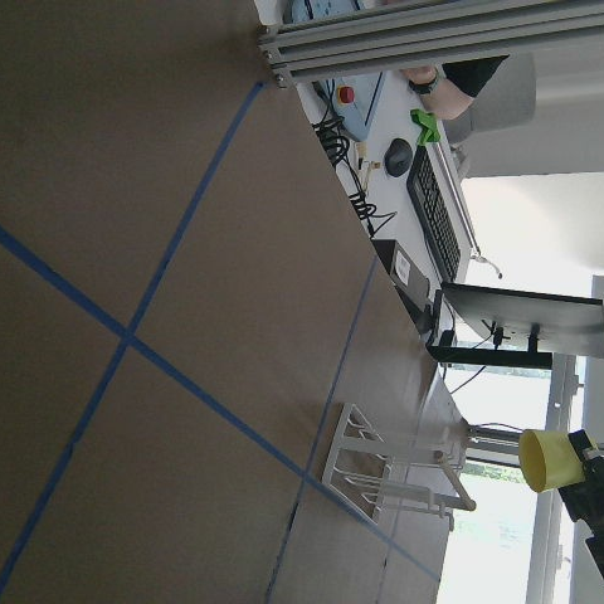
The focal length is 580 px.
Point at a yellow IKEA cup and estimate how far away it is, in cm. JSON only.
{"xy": [545, 462], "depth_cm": 77.7}
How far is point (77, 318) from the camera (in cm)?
48.3
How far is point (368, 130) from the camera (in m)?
1.12
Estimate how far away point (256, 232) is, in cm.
69.9
